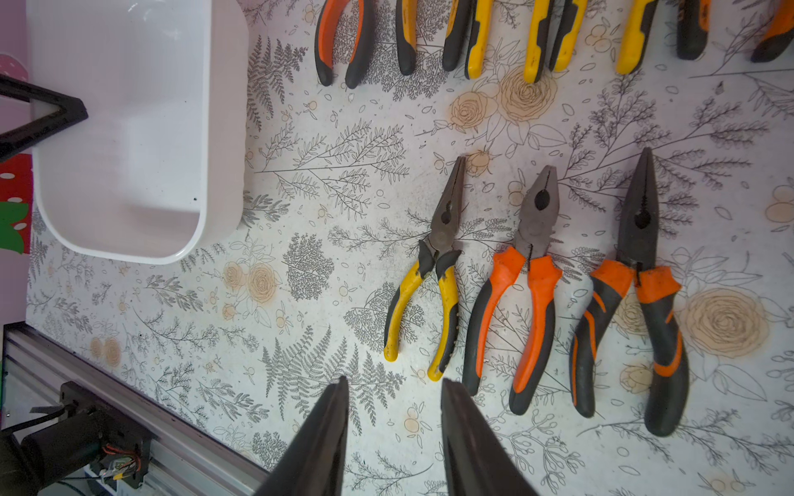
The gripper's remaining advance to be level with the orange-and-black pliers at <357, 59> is 21.3 cm.
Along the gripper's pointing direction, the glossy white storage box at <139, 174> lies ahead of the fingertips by 23.6 cm.
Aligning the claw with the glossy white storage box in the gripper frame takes 27.7 cm to the left and 1.5 cm up.
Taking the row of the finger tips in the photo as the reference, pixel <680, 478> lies below it.
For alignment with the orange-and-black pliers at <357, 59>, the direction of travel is left.
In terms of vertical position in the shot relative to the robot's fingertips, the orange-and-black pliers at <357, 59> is further up.
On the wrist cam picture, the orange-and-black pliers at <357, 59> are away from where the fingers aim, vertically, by 11.3 cm up.
